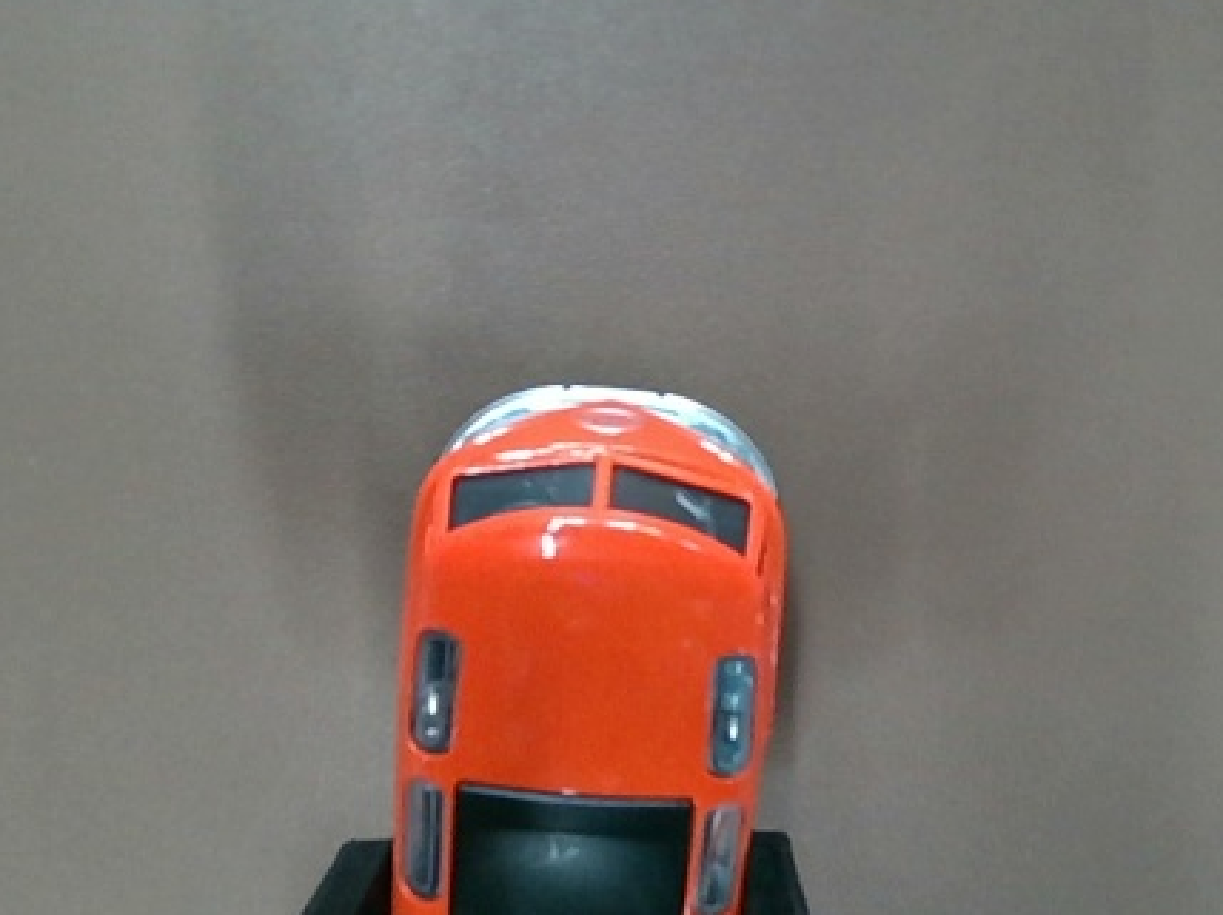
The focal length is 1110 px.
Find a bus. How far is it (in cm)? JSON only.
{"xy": [600, 528], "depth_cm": 12.0}
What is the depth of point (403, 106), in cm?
16.2
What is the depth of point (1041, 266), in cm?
16.4
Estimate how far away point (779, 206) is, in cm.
16.3
